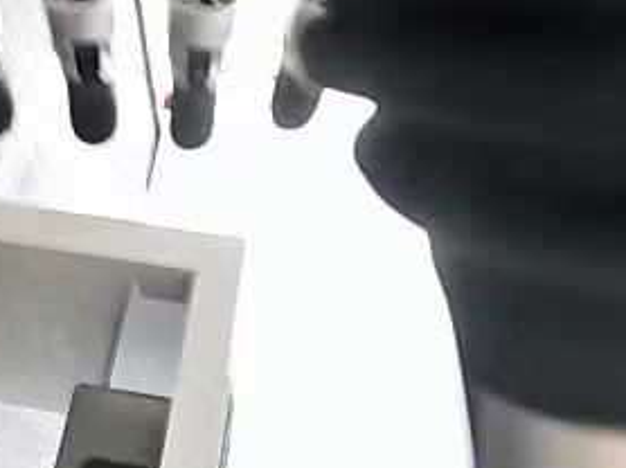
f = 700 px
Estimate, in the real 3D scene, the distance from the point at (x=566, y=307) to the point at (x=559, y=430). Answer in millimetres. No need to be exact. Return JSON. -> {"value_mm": 18}
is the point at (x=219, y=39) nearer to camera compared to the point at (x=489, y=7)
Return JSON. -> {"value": false}
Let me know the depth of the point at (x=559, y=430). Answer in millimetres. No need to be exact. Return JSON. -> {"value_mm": 88}
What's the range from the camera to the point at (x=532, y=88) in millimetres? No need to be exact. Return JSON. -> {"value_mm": 64}
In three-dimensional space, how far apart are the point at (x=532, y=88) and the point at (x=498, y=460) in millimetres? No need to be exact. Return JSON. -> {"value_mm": 50}
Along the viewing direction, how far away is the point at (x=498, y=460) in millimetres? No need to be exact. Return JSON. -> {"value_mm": 93}
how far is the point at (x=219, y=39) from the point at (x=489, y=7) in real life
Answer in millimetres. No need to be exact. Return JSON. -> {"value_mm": 68}
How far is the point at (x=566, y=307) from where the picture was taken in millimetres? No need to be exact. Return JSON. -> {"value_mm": 78}
